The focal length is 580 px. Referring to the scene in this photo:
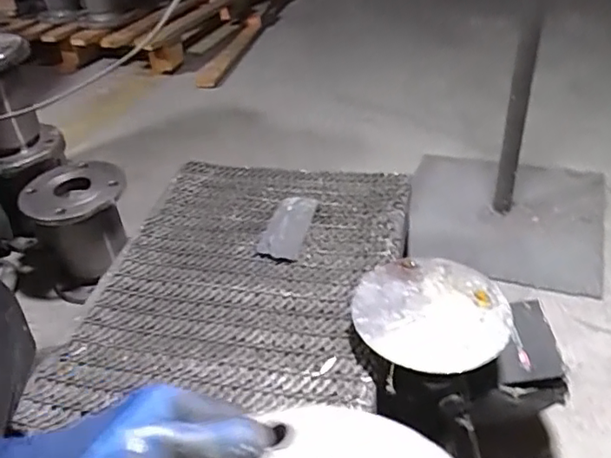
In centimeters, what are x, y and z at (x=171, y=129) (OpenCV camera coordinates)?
(-33.6, -24.9, 143.7)

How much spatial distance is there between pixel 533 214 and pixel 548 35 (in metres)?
0.534

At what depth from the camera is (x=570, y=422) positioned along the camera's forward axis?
0.778 m

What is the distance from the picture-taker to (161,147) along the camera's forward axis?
4.638 feet

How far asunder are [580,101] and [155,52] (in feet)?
3.754

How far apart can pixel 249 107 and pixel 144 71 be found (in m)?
0.478

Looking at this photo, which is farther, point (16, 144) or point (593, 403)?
point (16, 144)

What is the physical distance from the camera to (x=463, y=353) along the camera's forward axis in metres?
0.588

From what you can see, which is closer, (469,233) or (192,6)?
(469,233)

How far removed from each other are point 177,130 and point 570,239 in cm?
92.4

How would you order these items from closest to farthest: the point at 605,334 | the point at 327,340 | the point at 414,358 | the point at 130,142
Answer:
the point at 414,358 → the point at 327,340 → the point at 605,334 → the point at 130,142

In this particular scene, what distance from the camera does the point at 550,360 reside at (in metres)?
0.681

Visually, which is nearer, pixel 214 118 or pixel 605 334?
pixel 605 334

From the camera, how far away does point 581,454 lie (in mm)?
745

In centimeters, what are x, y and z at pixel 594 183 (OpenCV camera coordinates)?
(56.5, -8.9, 115.0)

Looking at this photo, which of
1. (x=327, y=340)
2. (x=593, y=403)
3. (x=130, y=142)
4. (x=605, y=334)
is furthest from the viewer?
(x=130, y=142)

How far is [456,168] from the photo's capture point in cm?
122.2

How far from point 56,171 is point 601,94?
1.270m

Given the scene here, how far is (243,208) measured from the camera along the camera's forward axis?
88.4 cm

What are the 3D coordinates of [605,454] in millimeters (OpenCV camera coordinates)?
(379, 285, 742)

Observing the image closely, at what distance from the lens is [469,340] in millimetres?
598

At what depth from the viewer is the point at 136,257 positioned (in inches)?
32.08
